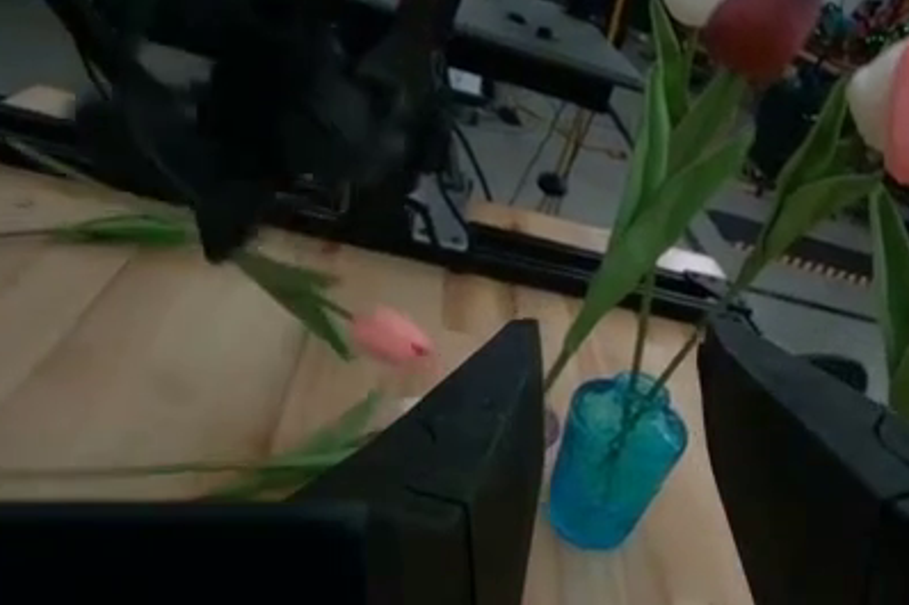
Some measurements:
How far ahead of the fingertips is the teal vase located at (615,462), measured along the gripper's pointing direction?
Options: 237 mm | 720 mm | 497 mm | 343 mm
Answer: 237 mm
